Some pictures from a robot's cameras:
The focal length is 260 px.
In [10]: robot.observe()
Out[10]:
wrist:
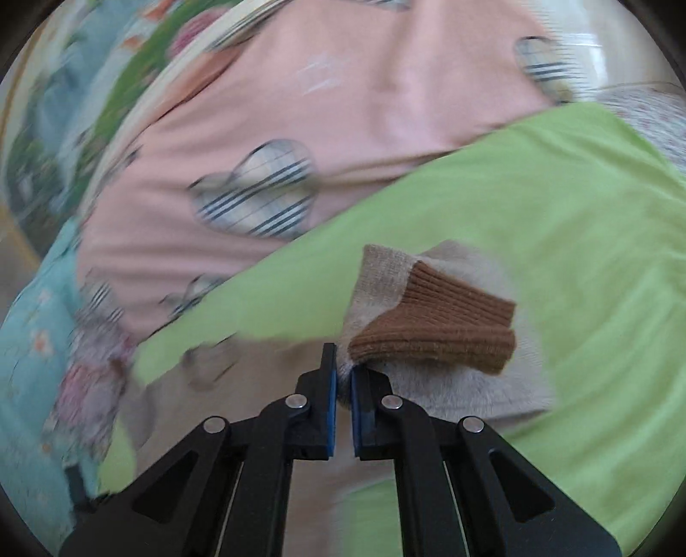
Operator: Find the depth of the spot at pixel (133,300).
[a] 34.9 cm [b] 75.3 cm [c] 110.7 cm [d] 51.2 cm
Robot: [d] 51.2 cm
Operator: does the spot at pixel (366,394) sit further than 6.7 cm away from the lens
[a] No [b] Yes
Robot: [b] Yes
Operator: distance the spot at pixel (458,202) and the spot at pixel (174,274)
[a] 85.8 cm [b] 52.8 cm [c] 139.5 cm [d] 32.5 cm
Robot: [b] 52.8 cm
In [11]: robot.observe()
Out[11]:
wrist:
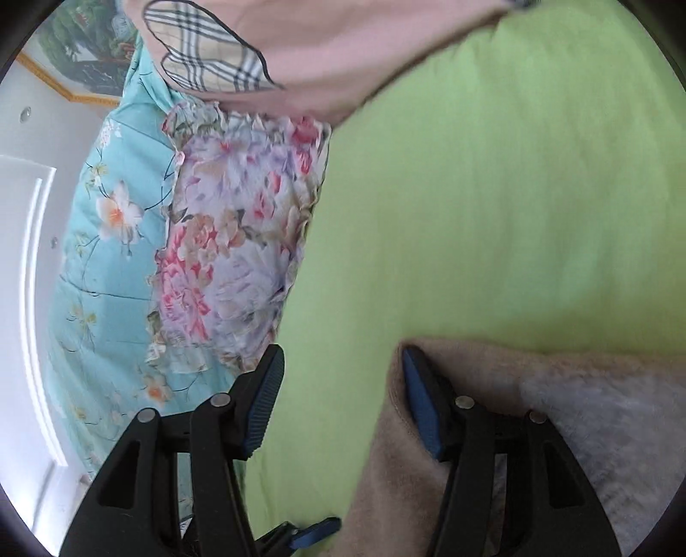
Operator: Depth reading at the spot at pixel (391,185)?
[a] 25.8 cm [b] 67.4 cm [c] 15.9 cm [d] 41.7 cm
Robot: [c] 15.9 cm
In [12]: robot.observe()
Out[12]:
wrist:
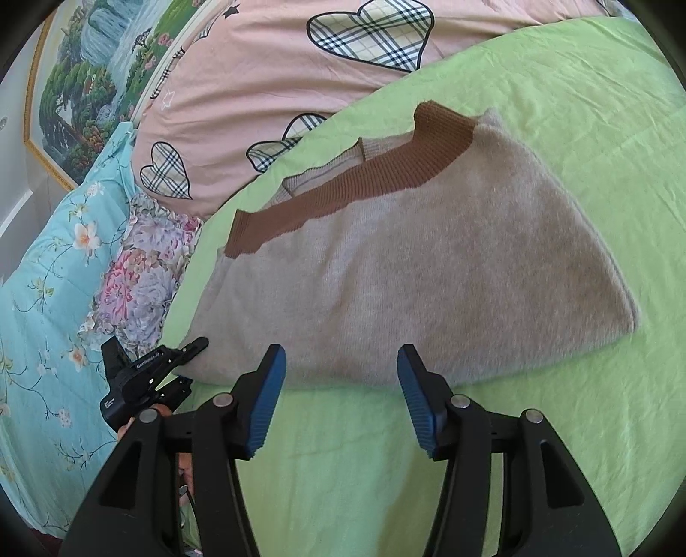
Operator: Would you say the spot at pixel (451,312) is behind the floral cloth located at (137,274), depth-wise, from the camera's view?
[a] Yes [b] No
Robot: [b] No
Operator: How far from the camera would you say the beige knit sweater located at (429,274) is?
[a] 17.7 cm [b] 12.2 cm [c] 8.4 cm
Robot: [a] 17.7 cm
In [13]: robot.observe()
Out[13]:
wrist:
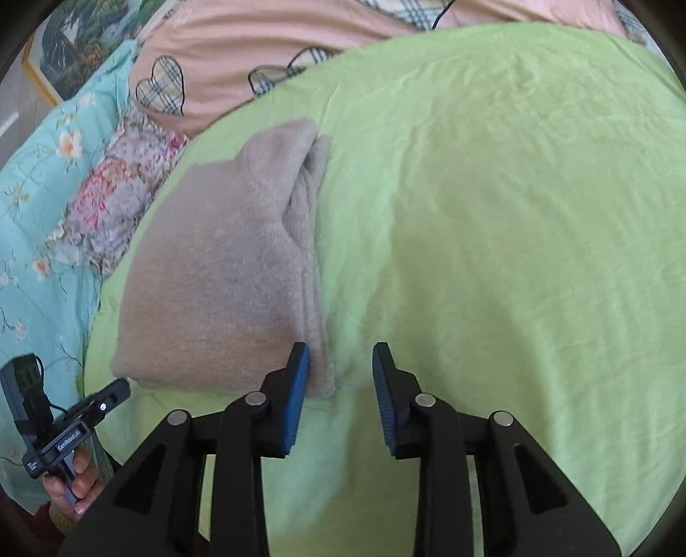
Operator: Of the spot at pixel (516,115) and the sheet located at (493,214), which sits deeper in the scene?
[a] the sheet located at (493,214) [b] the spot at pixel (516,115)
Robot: [b] the spot at pixel (516,115)
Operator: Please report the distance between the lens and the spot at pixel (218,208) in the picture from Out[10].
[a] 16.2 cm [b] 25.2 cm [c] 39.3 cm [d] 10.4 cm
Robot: [c] 39.3 cm
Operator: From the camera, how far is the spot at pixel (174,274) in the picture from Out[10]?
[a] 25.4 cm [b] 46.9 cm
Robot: [b] 46.9 cm
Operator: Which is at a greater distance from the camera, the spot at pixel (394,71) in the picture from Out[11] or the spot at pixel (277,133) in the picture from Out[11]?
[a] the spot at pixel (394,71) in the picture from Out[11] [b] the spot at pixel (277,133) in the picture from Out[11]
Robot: [b] the spot at pixel (277,133) in the picture from Out[11]
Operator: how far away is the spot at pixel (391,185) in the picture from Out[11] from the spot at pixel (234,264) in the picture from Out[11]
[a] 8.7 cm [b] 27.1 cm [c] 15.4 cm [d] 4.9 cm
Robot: [b] 27.1 cm
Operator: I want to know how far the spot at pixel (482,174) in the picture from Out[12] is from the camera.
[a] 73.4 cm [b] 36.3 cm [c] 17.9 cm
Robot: [c] 17.9 cm
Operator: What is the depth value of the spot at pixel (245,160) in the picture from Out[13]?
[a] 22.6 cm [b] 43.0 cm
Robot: [a] 22.6 cm
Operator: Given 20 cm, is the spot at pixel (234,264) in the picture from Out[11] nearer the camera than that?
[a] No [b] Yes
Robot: [a] No
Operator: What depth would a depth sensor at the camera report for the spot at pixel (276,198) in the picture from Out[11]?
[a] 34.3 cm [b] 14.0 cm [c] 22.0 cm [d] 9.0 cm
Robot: [a] 34.3 cm
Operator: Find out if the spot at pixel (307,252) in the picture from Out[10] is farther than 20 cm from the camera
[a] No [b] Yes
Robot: [b] Yes
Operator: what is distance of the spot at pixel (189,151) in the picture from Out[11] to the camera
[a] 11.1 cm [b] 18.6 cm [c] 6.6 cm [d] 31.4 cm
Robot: [d] 31.4 cm
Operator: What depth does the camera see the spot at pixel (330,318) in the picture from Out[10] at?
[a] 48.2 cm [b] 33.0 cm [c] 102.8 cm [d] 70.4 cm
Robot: [b] 33.0 cm
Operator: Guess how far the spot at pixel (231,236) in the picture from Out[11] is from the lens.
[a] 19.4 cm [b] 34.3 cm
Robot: [b] 34.3 cm
